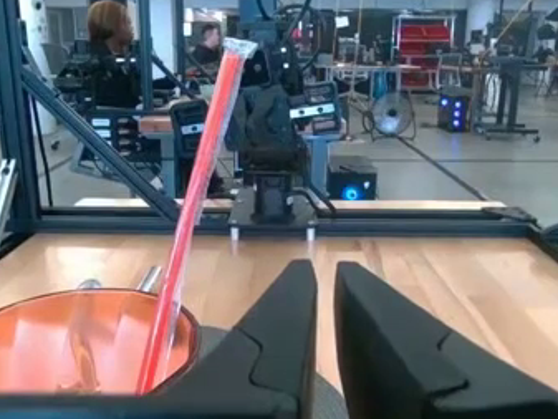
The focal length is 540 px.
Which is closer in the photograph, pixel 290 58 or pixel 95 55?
pixel 290 58

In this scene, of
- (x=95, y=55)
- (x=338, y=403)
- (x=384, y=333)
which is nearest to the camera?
(x=384, y=333)

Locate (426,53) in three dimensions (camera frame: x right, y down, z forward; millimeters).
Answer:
(1318, -1398, 4804)

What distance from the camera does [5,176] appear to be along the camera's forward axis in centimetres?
73.2

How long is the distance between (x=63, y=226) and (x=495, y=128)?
188.94 inches

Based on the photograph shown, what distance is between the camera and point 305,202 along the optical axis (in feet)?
2.752

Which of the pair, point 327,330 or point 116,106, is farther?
point 116,106

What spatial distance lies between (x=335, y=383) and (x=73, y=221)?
50.7cm

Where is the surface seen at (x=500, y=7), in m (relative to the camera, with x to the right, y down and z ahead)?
(1.964, -1.793, 4.738)

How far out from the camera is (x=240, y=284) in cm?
62.0

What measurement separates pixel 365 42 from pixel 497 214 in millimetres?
4225

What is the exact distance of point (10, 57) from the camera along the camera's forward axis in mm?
718

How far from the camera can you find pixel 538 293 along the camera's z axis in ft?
1.985

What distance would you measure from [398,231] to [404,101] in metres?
4.337

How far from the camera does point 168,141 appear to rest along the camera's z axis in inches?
79.04

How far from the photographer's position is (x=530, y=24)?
15.649ft

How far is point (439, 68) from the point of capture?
15.772 feet

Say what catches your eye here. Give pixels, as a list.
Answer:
- person (101, 32)
